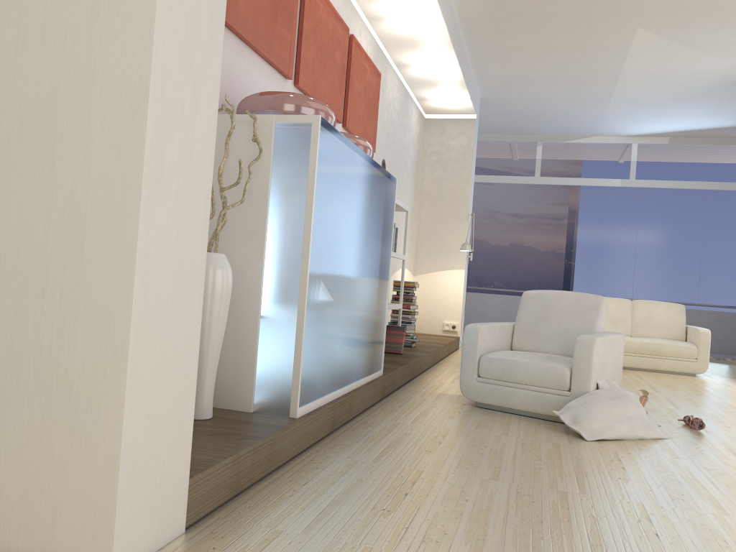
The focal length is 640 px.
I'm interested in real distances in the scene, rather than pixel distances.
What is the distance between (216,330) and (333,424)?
0.96m

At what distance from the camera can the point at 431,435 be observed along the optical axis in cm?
348

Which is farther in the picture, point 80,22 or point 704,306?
point 704,306

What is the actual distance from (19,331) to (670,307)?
26.4 feet

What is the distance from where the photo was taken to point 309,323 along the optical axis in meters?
2.99

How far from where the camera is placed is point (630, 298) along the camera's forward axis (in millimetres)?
10627

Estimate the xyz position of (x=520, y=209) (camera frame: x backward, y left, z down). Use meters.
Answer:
(-17.01, -4.06, -1.77)

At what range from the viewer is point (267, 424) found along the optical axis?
9.05ft

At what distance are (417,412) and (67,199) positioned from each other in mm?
2855

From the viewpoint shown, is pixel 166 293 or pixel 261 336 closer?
pixel 166 293

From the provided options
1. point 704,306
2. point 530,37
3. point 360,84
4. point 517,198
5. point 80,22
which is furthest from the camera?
point 517,198

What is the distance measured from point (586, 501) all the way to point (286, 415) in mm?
1330

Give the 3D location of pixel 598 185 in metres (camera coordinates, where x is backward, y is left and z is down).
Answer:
(-10.79, -3.90, -1.54)

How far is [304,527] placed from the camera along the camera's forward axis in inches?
81.3

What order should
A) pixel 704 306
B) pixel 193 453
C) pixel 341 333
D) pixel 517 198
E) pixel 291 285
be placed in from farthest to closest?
pixel 517 198, pixel 704 306, pixel 341 333, pixel 291 285, pixel 193 453

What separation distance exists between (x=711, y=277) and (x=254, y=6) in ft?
30.4

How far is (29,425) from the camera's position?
1.69 m

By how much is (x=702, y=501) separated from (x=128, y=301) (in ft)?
7.98

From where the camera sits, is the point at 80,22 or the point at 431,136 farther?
the point at 431,136

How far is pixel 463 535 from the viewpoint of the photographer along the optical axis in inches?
82.8

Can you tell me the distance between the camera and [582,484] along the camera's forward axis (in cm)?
279

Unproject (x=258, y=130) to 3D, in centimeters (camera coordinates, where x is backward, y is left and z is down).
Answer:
(-300, 52, -68)

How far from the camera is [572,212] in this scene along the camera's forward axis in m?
18.3
